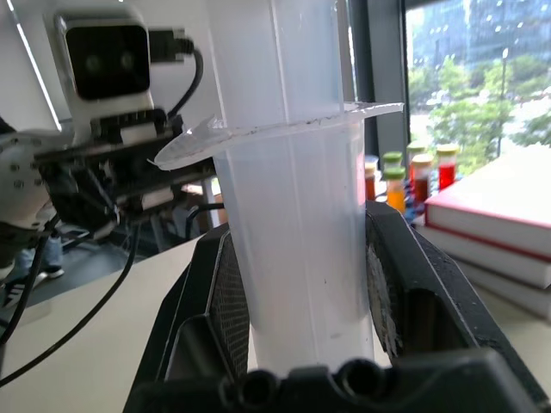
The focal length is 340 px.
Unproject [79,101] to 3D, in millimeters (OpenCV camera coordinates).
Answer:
(-100, -55, 176)

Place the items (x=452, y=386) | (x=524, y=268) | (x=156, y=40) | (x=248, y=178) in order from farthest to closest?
(x=524, y=268) → (x=156, y=40) → (x=248, y=178) → (x=452, y=386)

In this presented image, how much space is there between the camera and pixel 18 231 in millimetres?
247

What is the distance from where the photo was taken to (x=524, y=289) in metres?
0.363

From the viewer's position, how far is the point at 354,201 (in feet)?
0.252

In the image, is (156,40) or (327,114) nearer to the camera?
(327,114)

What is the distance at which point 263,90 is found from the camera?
2.66 inches

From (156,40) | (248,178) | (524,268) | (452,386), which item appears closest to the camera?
(452,386)

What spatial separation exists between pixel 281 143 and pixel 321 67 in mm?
17

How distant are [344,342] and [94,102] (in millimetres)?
170

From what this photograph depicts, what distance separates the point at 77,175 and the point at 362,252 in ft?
0.449

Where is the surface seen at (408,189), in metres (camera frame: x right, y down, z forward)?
(0.254, -0.031, 0.633)

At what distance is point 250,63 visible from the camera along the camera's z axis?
0.218 ft

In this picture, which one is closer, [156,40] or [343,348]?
[343,348]

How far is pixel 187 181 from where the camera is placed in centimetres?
18.7

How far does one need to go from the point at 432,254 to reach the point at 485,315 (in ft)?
0.045

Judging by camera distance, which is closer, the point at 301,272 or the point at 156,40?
the point at 301,272

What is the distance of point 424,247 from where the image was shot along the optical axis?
70 millimetres

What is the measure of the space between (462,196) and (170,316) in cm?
47.0

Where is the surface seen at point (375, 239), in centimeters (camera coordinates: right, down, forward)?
(2.3, 0.7, 7.6)

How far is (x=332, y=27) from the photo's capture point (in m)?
0.067

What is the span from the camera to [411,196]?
0.620 metres

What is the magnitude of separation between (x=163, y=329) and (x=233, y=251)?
0.029 meters
